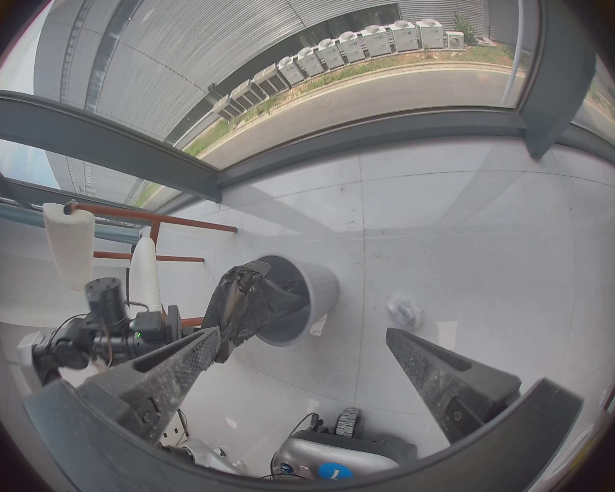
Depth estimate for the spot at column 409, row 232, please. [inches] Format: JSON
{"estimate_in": 18.8}

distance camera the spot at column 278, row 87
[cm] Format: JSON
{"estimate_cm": 43.0}

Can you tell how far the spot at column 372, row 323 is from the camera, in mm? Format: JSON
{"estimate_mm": 497}

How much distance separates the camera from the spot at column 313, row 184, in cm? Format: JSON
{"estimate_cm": 65.1}

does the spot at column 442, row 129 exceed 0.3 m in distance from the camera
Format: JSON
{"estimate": true}

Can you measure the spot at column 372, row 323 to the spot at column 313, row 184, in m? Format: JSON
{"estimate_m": 0.530}

